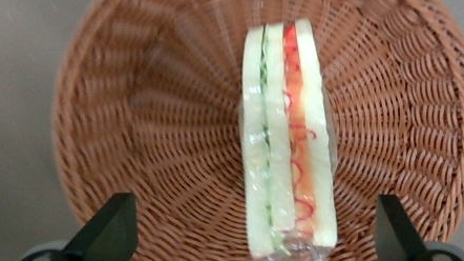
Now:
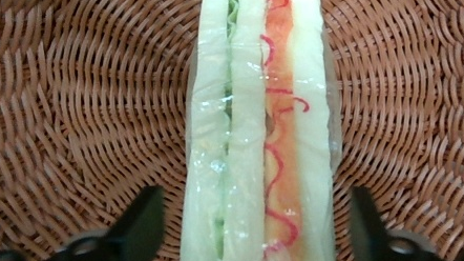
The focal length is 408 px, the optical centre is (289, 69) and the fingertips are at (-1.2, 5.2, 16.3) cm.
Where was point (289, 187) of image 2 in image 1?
[307, 184]
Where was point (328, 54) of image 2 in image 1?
[326, 100]
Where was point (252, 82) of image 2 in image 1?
[280, 122]
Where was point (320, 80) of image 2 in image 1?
[322, 119]
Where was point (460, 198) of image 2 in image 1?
[426, 192]
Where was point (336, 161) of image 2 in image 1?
[334, 168]
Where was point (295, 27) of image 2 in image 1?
[304, 84]
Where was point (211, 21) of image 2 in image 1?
[250, 82]
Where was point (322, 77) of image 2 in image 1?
[323, 117]
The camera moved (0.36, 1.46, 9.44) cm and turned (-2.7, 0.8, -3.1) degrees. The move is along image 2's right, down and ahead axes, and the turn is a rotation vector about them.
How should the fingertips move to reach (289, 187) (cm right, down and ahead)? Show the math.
Same point in image 1: (307, 184)
Lens distortion: small
With the camera's turn undone = (307, 184) rotated by (2.7, -0.8, 3.1) degrees = (295, 164)
Parallax in y = 164 - 187 = -23 px
Pixels from centre = 164 - 69 = 95 px
Depth = (focal length * move down - pixels from centre * move ahead) / parallax = (408 * 1.46 - 95 * 9.44) / (-23) = (595.68 - 896.8) / (-23) = -301.12 / (-23) = 13.1 cm
Right of the camera = (x - centre x) * depth / focal length = (289 - 289) * 13.1 / 408 = 0.0 cm
Down from the camera = (y - centre y) * depth / focal length = (187 - 69) * 13.1 / 408 = 3.8 cm
Offset = (right, down, depth) - fingertips = (0.0, 3.8, 13.1) - (-1.2, 5.2, 16.3) = (1.2, -1.4, -3.2) cm
Between the fingers? no
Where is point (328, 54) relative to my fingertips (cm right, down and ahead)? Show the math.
Same point in image 1: (326, 100)
Lens distortion: small
With the camera's turn undone = (326, 100) rotated by (2.7, -0.8, 3.1) degrees = (319, 82)
Parallax in y = 82 - 54 = 28 px
Pixels from centre = 82 - 69 = 13 px
Depth = (focal length * move down - pixels from centre * move ahead) / parallax = (408 * 1.46 - 13 * 9.44) / 28 = (595.68 - 122.72) / 28 = 472.96 / 28 = 16.9 cm
Right of the camera = (x - centre x) * depth / focal length = (328 - 289) * 16.9 / 408 = 1.6 cm
Down from the camera = (y - centre y) * depth / focal length = (54 - 69) * 16.9 / 408 = -0.6 cm
Offset = (right, down, depth) - fingertips = (1.6, -0.6, 16.9) - (-1.2, 5.2, 16.3) = (2.8, -5.8, 0.6) cm
Between the fingers? no
